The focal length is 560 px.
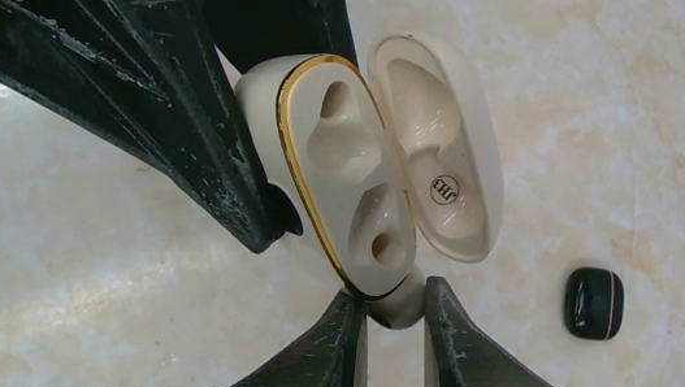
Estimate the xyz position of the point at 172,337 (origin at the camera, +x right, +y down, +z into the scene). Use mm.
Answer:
(-104, 89, 360)

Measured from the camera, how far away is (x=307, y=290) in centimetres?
37.6

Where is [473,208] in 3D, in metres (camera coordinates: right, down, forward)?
(0.028, 0.003, 0.115)

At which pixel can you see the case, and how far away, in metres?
[342,169], 0.111 metres

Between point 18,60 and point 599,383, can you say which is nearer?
point 18,60

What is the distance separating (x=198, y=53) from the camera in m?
0.101

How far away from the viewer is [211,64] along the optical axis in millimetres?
103

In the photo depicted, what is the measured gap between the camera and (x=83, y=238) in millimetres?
360

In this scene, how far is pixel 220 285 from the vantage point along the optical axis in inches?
14.51

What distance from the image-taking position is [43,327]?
35.0 centimetres

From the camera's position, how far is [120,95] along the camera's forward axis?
125mm

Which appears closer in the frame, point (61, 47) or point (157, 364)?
point (61, 47)

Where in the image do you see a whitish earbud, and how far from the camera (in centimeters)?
(398, 304), 13.5 centimeters

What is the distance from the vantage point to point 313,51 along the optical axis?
12.2 cm

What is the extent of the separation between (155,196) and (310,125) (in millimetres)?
288

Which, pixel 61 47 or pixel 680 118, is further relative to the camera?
pixel 680 118

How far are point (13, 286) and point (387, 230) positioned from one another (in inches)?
12.14

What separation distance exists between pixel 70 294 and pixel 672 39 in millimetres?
492
